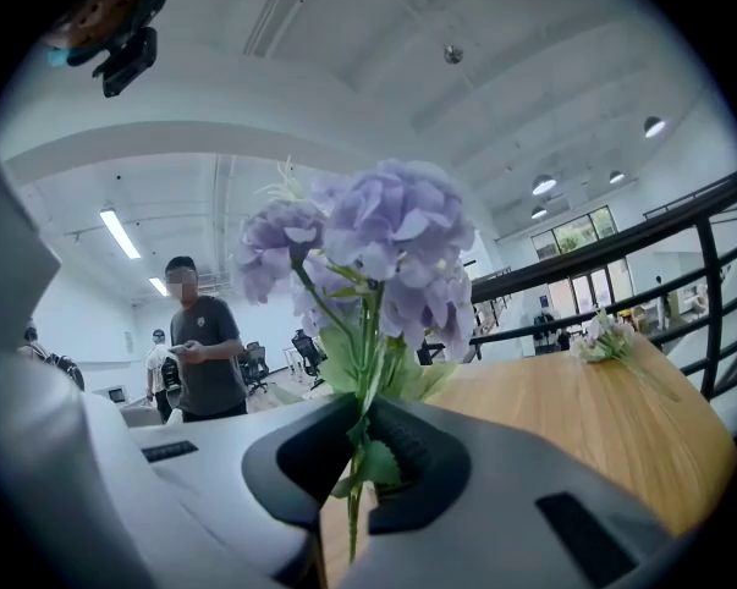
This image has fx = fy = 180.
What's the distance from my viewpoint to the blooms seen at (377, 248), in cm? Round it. Close to 8 cm.
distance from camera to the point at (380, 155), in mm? Maybe 1355 mm.
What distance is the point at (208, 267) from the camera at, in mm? About 3690 mm.
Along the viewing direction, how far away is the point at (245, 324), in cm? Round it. Close to 440 cm.
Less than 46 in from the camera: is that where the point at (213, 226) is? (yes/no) no
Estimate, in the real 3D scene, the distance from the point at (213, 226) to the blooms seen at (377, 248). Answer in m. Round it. 3.90 m
